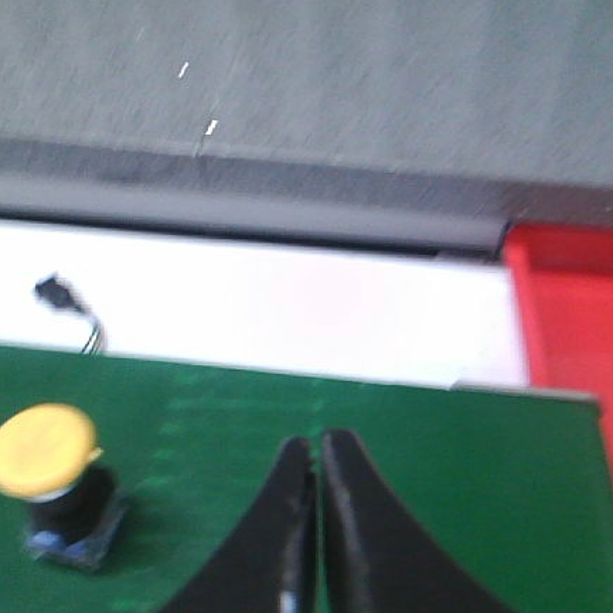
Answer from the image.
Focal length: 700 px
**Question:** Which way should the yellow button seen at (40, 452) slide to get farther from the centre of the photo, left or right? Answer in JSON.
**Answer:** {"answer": "left"}

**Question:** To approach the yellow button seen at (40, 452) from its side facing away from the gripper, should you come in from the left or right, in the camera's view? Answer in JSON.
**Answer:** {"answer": "left"}

